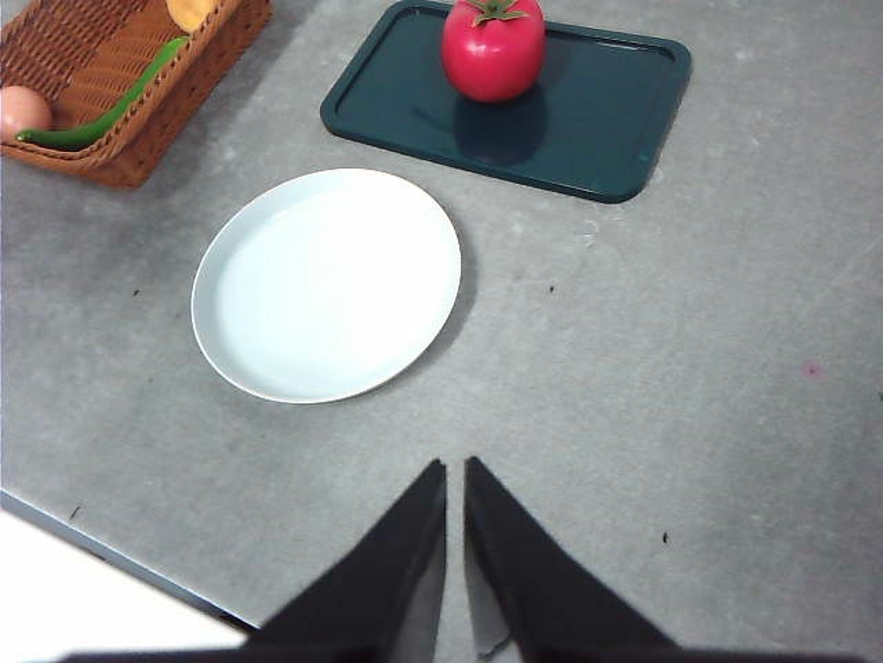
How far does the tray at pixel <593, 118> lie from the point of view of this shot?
Looks like 47.0 cm.

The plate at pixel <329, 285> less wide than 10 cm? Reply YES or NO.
NO

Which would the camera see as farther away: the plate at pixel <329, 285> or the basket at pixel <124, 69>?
The basket, I'd say.

